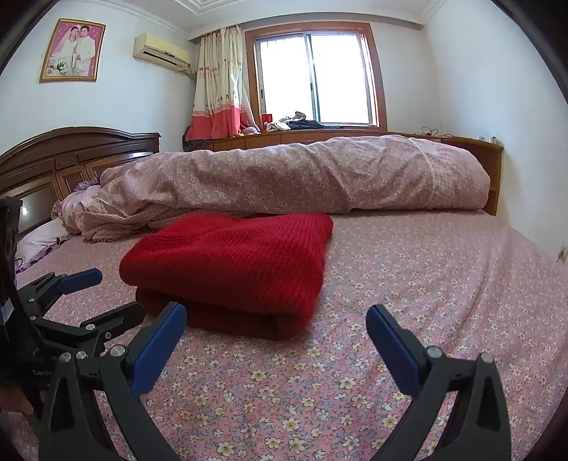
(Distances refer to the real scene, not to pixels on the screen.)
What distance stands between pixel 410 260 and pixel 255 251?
22.7 cm

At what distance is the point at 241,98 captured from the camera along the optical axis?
2081 mm

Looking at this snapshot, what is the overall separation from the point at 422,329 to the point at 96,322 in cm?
26.3

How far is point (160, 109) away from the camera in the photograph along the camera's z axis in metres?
1.71

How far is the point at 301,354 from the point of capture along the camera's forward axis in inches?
6.45

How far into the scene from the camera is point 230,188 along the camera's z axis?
442mm

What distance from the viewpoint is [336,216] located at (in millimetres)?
452

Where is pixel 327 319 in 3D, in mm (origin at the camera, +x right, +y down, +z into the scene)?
(52, 76, 199)

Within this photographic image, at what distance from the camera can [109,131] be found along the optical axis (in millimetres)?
1150

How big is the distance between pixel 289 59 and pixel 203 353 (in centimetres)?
298.8

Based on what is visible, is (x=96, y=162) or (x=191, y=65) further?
(x=191, y=65)

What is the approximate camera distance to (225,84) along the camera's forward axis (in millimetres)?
1925

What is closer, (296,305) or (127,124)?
(296,305)

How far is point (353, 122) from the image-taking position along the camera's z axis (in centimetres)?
215.7

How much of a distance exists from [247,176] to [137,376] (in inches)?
16.48

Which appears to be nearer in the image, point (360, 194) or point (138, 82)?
point (360, 194)

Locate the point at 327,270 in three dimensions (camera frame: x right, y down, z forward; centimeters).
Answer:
(7.1, 3.8, 28.2)

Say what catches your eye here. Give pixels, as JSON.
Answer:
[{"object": "wooden headboard", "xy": [71, 156]}, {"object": "pillow", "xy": [39, 241]}]
